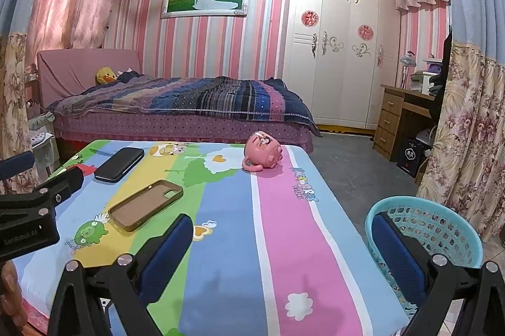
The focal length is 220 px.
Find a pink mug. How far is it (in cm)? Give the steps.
Location: (264, 151)
Endpoints: (243, 150), (281, 155)
Span in the image = √((281 - 243)² + (155 - 150)²) = 38 px
Real span ≈ 9.1 cm
Distance = focal length · real span / span in the image = 220 · 9.1 / 38 = 52.7 cm
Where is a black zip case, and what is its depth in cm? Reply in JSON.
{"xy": [119, 164], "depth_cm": 41.7}
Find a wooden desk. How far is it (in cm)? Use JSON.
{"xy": [398, 119], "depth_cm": 189.9}
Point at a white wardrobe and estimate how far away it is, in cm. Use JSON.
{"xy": [337, 59], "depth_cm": 248.2}
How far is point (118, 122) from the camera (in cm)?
113.0
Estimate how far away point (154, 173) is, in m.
0.44
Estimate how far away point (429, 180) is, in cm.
73.0
